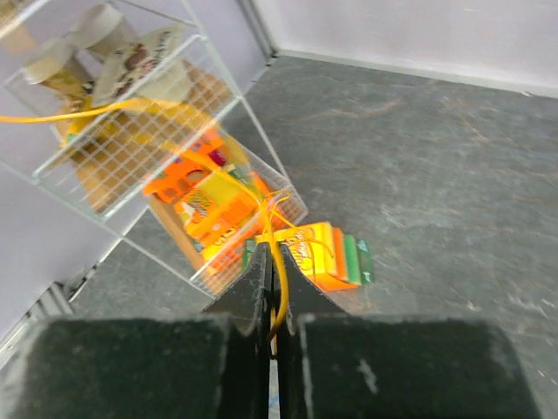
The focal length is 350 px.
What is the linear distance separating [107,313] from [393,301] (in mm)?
488

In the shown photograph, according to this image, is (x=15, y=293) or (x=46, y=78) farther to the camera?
(x=15, y=293)

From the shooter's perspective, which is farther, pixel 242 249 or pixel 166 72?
pixel 242 249

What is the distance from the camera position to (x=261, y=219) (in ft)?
1.649

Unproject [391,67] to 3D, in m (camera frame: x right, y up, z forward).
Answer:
(0.212, 0.266, 0.647)

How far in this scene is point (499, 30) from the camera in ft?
1.635

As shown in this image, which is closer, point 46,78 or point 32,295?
point 46,78

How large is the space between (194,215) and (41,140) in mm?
328

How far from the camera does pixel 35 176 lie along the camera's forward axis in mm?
284

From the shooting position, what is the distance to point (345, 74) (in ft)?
2.259

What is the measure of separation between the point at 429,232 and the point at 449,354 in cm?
46.7

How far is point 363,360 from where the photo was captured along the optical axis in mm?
32

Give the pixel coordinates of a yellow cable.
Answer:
(283,286)

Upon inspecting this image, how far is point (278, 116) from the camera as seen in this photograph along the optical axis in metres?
0.701

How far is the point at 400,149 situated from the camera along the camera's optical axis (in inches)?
21.44

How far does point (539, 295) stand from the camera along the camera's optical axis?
37.6cm

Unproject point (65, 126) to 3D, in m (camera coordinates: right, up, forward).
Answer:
(-0.291, 0.113, 0.466)

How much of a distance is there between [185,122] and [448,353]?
0.370m
